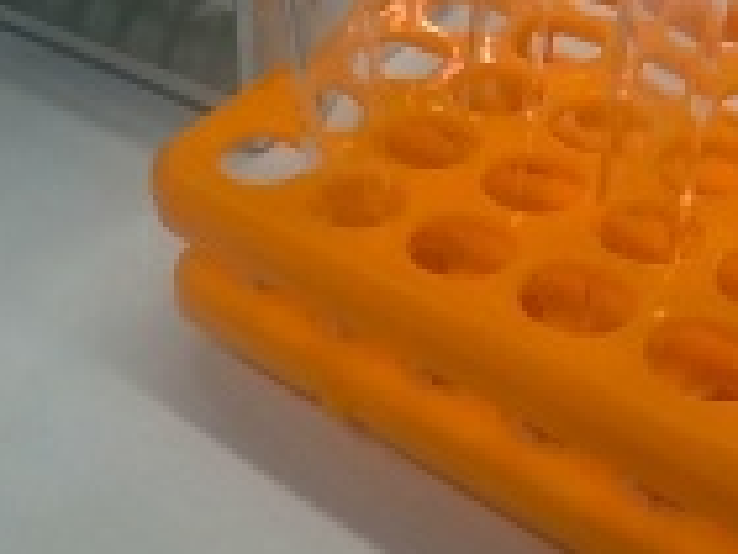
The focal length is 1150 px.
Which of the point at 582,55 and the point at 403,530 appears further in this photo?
the point at 582,55

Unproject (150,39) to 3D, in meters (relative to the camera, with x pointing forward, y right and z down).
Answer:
(0.323, -0.062, -0.066)

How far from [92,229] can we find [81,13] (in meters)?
0.08

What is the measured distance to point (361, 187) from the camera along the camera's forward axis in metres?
0.22

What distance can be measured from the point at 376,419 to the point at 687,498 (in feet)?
0.20

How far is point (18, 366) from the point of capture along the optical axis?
0.815ft

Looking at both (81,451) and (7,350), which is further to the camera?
(7,350)

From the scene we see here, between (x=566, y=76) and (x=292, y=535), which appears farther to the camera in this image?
(x=566, y=76)

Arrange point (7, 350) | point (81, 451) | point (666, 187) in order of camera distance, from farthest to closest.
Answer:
point (7, 350) → point (81, 451) → point (666, 187)

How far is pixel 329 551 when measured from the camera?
0.703 feet

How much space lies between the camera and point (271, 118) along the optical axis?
23.6 cm

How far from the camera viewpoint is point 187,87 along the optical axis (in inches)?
12.57

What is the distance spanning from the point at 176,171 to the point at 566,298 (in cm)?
7.7

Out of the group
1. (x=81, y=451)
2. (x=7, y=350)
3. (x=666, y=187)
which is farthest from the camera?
(x=7, y=350)

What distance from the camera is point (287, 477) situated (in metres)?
0.23

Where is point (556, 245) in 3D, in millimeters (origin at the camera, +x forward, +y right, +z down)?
(205, 30, -5)

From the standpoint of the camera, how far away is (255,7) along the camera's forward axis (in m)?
0.29

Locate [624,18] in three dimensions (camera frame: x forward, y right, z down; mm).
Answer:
(186, 37, -38)

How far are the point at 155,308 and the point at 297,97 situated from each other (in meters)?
0.06

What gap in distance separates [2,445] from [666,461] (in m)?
0.13

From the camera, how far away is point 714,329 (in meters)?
0.19

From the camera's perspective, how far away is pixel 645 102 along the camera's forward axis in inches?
7.61

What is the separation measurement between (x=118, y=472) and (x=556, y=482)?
0.09 m
